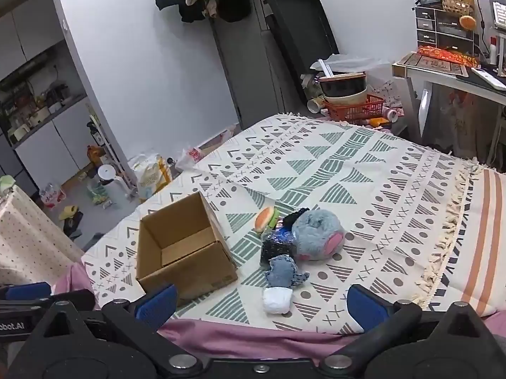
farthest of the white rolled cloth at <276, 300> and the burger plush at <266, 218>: The burger plush.
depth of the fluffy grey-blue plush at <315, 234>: 17 inches.
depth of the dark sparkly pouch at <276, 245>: 17 inches.
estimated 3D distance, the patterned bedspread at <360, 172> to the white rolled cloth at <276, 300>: 15 inches.
